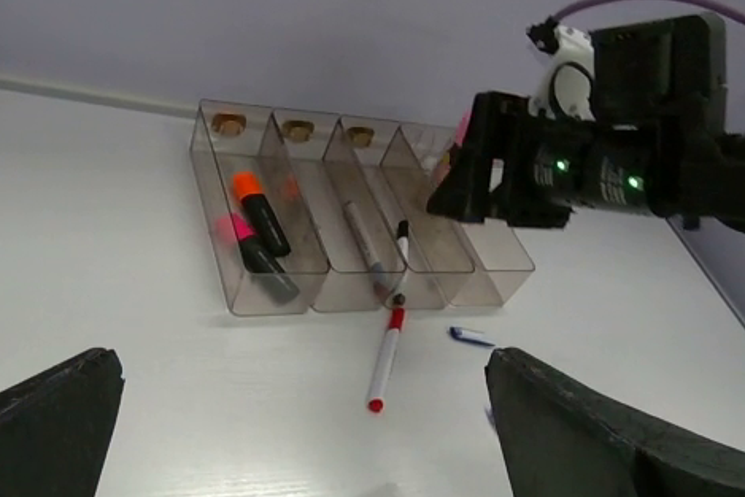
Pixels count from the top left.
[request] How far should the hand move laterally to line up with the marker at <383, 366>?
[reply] Right 0.058 metres
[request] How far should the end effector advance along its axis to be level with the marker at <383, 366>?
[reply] 0.220 metres
